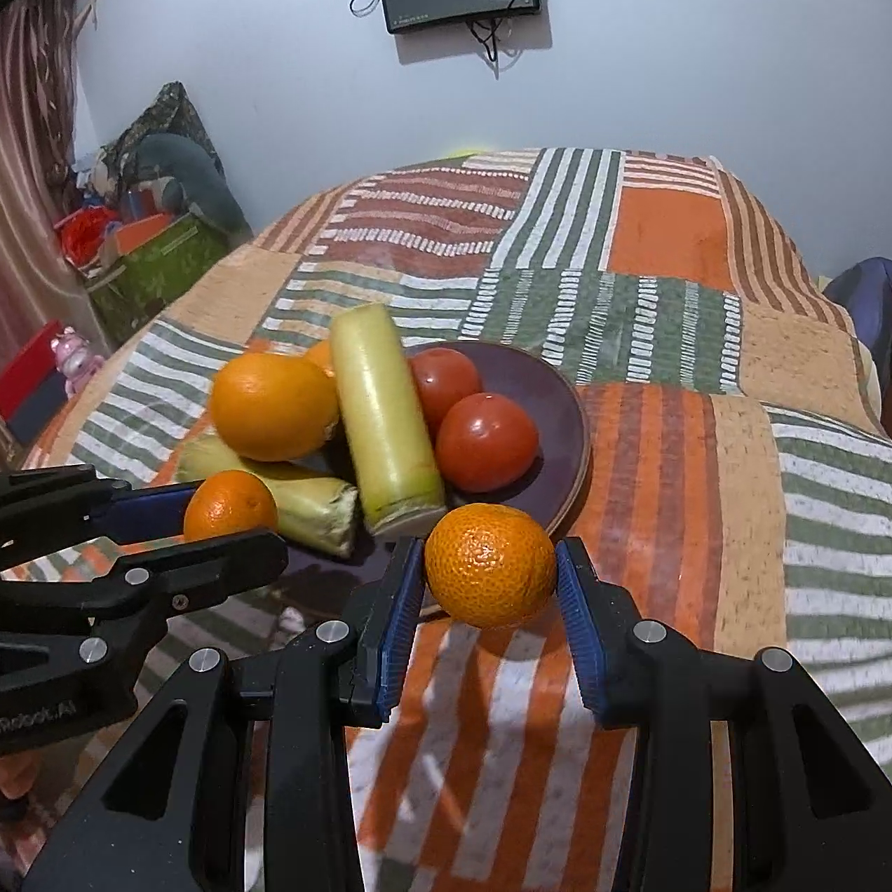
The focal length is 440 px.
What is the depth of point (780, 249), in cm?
36.1
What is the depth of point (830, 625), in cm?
13.1
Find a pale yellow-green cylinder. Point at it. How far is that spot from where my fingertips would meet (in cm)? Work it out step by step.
Where the fingertips would meet: at (489, 565), depth ~ 12.9 cm
Pale yellow-green cylinder: at (387, 434), depth ~ 18.3 cm
Ahead = object depth - fingertip depth = 18.3 - 12.9 = 5.4 cm
Right of the fingertips ~ -4.3 cm
Down from the fingertips ~ -4.1 cm
Distance = sqrt(ahead**2 + right**2 + down**2) = sqrt(5.4**2 + (-4.3)**2 + (-4.1)**2) = 8.0 cm
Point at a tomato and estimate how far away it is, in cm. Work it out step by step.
Location: (484, 440)
Opposite edges: (450, 409), (518, 477)
Apparent size = sqrt((518 - 450)**2 + (477 - 409)**2) = 96 px
Actual size ~ 4.4 cm
Depth = focal length * actual size / apparent size = 440 * 4.4 / 96 = 20.2 cm
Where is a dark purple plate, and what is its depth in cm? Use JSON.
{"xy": [317, 583], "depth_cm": 18.0}
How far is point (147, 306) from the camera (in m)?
1.05
